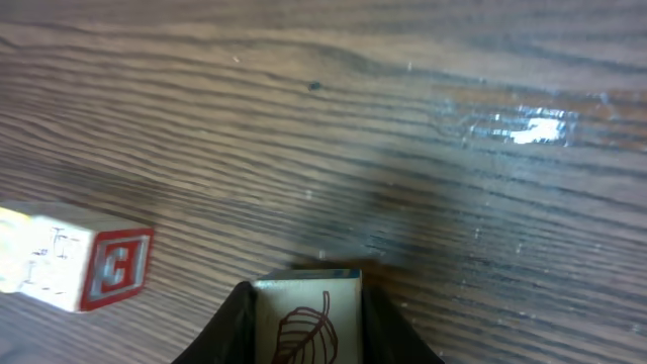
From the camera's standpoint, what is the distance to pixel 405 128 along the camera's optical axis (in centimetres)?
11.6

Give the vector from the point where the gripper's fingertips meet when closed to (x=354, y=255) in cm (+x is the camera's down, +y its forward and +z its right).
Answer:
(-0.8, 2.2, 1.2)

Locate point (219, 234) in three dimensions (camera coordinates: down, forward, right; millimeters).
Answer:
(22, 133, -41)

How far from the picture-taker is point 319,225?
12.2cm

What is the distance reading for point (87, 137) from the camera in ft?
0.521

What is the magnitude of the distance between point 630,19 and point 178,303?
0.614 ft

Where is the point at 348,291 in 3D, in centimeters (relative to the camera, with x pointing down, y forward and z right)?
(2.9, 8.4, 0.7)

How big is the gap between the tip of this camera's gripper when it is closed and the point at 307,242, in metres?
0.030

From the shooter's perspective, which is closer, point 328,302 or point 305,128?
point 328,302

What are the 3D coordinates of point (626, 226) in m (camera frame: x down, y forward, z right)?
(0.014, 0.095, 0.089)

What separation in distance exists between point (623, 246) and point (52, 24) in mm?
264

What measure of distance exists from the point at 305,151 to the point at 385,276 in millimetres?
54

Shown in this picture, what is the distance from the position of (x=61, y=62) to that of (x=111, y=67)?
1.38 inches

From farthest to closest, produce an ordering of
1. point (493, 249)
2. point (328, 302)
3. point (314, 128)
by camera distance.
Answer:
point (314, 128) > point (493, 249) > point (328, 302)

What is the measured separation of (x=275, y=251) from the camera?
12.6 cm

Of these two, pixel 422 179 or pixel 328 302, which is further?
pixel 422 179

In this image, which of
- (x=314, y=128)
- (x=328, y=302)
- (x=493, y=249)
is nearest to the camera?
(x=328, y=302)

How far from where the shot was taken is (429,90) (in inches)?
4.52

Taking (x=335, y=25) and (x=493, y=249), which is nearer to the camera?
(x=493, y=249)

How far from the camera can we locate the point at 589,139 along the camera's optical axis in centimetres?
10.0

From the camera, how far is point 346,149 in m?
0.121

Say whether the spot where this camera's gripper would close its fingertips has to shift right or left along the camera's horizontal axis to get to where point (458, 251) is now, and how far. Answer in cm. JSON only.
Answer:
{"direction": "right", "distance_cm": 4.6}

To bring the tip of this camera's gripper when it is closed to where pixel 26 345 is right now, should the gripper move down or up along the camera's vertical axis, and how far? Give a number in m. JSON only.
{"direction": "down", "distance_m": 0.045}

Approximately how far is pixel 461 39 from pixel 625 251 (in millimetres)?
82

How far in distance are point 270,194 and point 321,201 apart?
2.1 centimetres

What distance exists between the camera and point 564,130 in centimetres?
10.2

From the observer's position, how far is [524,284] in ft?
0.333
